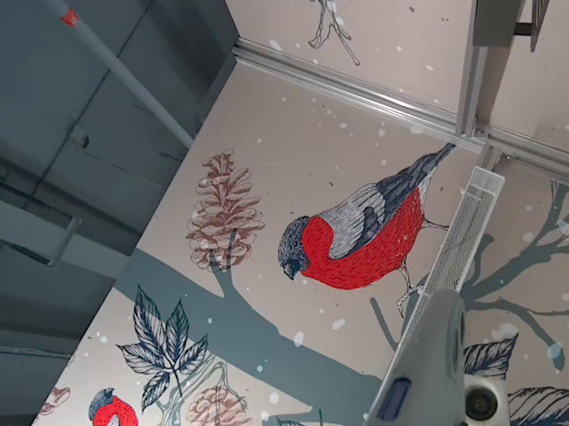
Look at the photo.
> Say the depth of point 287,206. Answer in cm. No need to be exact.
About 95 cm
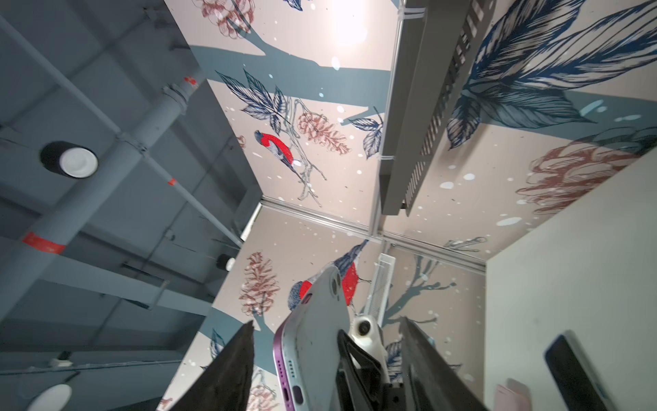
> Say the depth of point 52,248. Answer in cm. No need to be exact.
About 129 cm
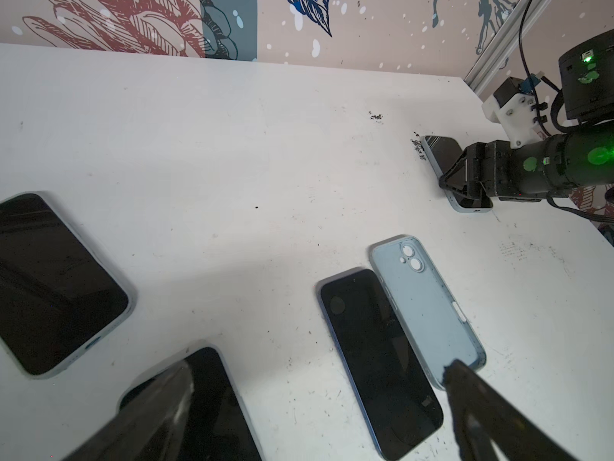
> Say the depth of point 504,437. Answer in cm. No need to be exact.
About 7 cm
